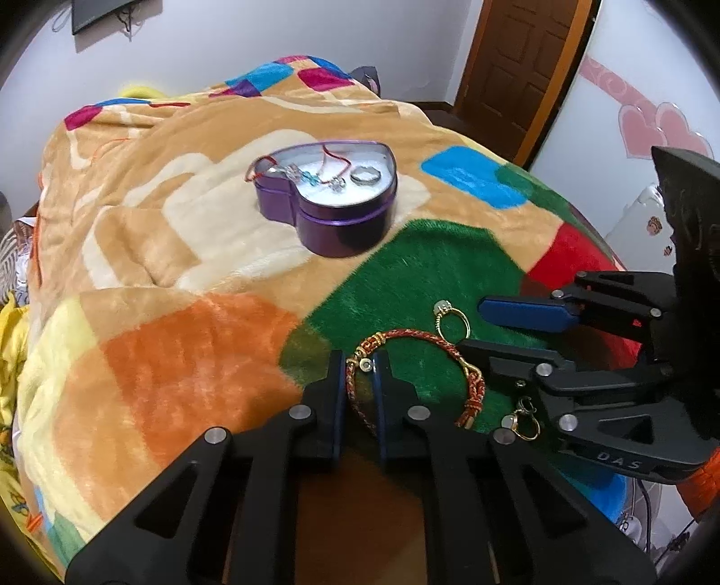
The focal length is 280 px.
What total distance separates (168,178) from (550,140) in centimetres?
122.9

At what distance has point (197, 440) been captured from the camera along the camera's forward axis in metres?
0.060

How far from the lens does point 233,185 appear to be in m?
0.192

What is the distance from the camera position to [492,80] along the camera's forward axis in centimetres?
130.2

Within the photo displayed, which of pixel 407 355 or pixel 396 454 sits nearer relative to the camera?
pixel 396 454

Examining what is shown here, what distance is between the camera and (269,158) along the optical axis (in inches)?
6.87

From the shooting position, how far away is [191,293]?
0.121 metres

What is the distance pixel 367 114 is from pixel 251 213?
207 mm

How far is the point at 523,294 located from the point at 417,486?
0.125 meters

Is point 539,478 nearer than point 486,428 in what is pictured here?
Yes

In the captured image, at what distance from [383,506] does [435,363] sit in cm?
6.8

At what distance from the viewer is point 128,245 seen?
14.3 centimetres

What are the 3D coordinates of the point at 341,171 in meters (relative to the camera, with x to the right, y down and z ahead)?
(-0.014, -0.085, 0.185)

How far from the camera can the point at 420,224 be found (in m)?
0.166

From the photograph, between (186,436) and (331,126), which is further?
(331,126)

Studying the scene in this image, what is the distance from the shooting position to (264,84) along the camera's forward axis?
484mm

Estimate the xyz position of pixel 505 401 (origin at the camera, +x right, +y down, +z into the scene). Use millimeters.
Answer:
(68, 52, 110)
